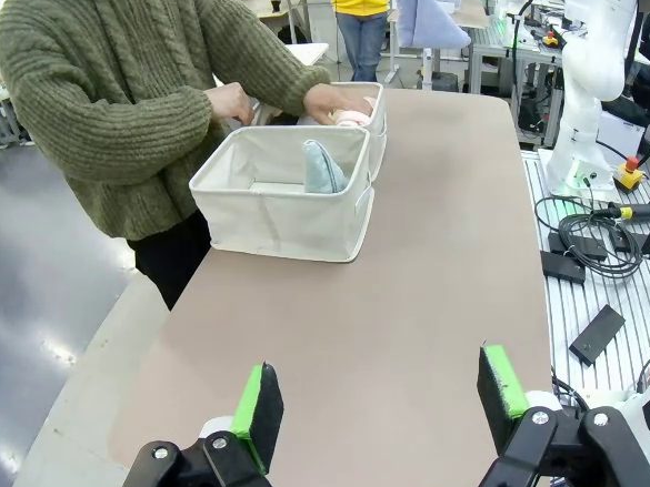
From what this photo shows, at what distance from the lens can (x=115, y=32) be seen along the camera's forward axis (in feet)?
1.86

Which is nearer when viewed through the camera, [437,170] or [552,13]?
[437,170]

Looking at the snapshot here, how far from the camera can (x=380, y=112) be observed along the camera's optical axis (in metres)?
0.82

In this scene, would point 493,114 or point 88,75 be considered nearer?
point 88,75

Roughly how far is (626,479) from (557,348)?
72.0 centimetres

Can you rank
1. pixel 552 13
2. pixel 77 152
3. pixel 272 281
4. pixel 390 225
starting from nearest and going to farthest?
pixel 77 152, pixel 272 281, pixel 390 225, pixel 552 13

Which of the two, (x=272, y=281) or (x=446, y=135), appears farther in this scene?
(x=446, y=135)

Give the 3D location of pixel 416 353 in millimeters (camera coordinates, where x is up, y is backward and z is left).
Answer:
(-153, -538, -127)

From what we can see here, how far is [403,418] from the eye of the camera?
18.55 inches

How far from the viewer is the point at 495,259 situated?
64.6 cm

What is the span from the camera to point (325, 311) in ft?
1.99

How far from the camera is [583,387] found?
58.8 centimetres

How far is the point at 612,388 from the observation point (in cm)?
57.1

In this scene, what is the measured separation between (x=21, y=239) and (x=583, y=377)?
3.37 metres

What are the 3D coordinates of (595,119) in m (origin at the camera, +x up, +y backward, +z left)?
(0.330, -0.849, -0.700)

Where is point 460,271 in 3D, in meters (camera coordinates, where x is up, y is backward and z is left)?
(-0.045, -0.634, -0.222)

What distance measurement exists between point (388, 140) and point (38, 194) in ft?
10.88

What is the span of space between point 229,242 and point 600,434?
26.80 inches

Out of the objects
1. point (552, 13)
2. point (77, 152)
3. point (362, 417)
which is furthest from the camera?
point (552, 13)

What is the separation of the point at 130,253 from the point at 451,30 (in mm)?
2067

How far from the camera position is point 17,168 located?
341.6 centimetres

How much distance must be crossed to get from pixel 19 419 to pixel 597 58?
2.53 m

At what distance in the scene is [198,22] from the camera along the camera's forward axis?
720 millimetres
